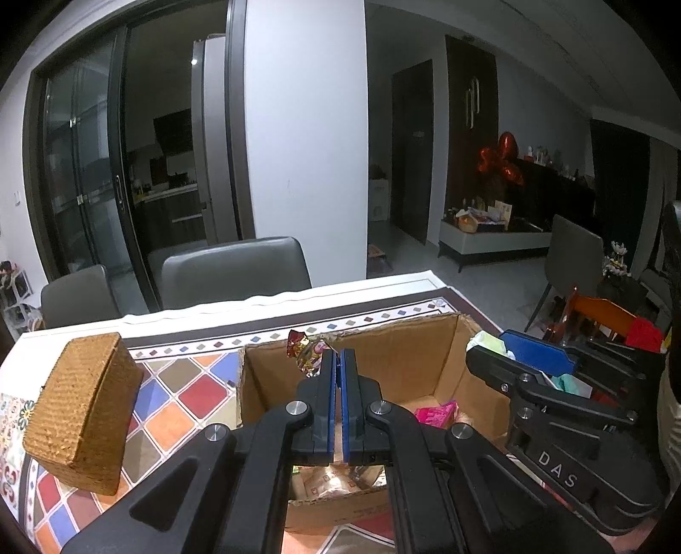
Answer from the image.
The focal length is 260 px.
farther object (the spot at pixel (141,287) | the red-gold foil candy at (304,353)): The spot at pixel (141,287)
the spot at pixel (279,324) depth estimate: 48.7 cm
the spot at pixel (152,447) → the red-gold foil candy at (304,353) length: 30.9 cm
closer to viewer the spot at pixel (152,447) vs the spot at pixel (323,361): The spot at pixel (323,361)
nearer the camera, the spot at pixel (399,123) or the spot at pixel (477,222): The spot at pixel (477,222)
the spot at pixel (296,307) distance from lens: 53.6 cm
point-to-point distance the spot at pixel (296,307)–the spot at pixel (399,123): 309.8 cm
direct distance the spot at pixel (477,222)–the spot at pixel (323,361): 228.3 cm
